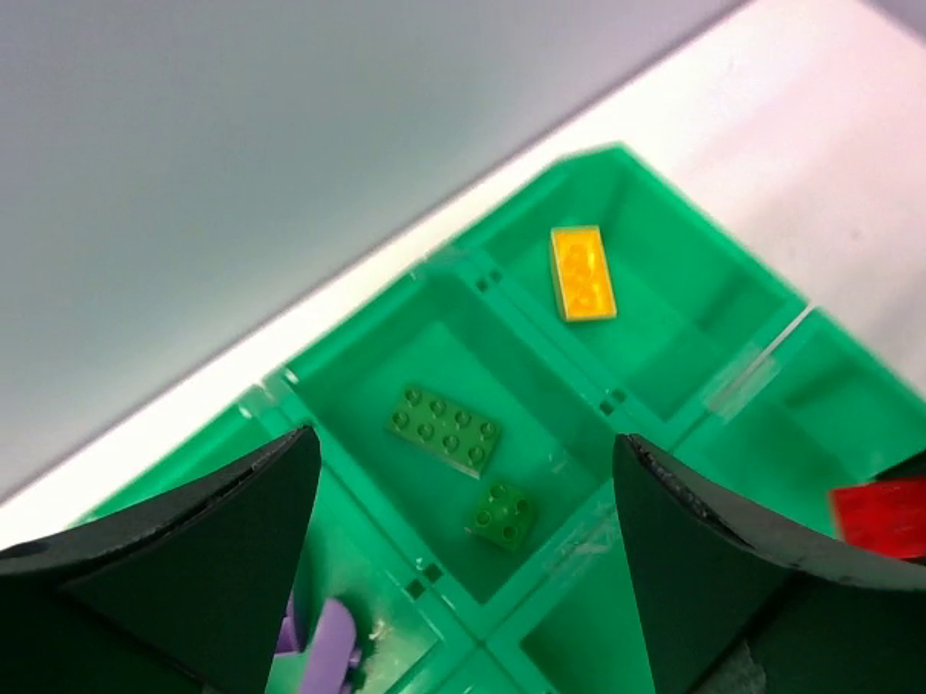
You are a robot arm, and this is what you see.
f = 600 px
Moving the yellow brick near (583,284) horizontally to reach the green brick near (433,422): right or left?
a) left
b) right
a) left
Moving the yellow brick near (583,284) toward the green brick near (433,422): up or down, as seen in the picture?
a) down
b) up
a) down
